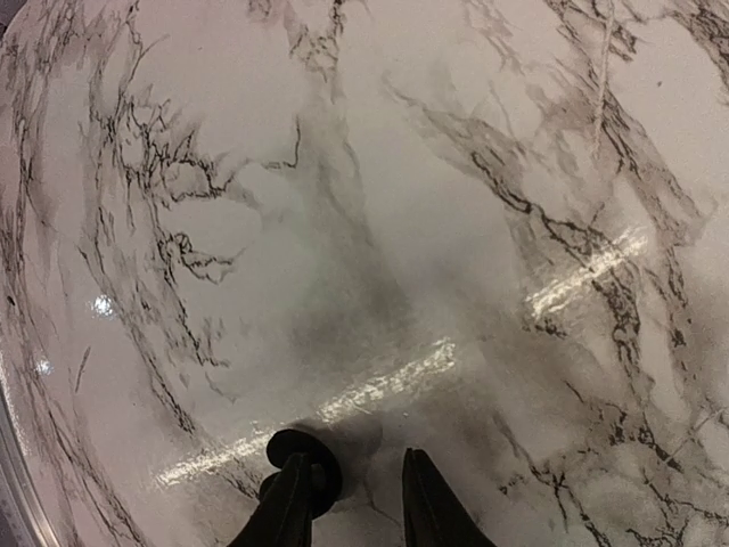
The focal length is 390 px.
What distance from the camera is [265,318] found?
0.369ft

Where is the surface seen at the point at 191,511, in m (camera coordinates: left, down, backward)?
(0.061, 0.090, -0.120)

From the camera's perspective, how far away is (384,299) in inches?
3.98

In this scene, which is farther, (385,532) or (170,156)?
(170,156)

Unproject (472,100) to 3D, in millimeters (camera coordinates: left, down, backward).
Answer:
(-32, -46, -96)

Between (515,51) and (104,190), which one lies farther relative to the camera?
(104,190)

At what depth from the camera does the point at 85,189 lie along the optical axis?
0.492ft

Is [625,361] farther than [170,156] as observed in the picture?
No

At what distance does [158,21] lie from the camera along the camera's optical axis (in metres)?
0.14

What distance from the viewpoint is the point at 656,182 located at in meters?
0.08

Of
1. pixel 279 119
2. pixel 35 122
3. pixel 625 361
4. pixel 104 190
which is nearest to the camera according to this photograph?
pixel 625 361

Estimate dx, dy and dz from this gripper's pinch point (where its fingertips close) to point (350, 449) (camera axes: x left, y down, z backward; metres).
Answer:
(0.002, -0.002, -0.008)

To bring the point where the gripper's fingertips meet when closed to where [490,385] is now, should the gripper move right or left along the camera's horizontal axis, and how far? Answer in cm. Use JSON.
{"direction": "right", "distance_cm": 3.2}

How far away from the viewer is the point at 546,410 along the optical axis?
0.281 feet

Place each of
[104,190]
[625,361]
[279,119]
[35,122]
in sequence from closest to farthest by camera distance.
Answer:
[625,361] < [279,119] < [104,190] < [35,122]

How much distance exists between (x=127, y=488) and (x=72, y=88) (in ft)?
0.69

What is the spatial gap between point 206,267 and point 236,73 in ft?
0.23

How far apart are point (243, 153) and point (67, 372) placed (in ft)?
0.45

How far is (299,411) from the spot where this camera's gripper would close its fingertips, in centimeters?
2.5

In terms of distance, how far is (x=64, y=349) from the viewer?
15.0 cm

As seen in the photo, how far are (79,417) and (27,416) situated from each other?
0.07m

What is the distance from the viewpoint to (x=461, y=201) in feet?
0.32

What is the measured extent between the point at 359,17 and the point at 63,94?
0.18 metres

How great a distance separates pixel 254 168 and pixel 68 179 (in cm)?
11.9

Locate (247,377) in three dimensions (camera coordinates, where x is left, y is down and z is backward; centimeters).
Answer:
(3.3, 3.2, -11.3)

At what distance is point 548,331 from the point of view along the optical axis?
0.286ft

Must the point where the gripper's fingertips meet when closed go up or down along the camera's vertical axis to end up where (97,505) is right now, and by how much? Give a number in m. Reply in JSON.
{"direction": "down", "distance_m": 0.064}
